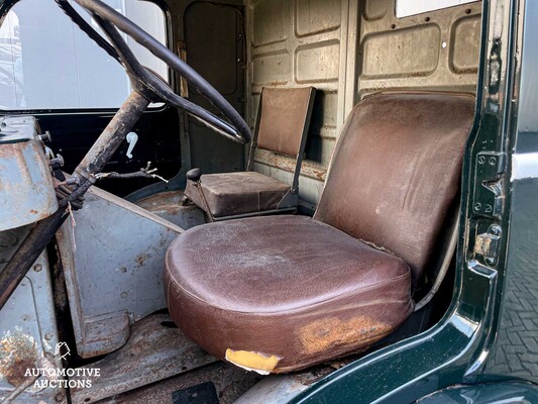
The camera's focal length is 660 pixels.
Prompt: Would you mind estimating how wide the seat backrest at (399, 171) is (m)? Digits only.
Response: 0.37

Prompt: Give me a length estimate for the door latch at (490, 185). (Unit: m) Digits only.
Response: 0.11

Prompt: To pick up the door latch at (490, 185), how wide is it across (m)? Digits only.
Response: 0.04

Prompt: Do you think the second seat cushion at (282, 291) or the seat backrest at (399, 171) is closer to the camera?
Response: second seat cushion

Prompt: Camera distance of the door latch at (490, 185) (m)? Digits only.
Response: 1.08

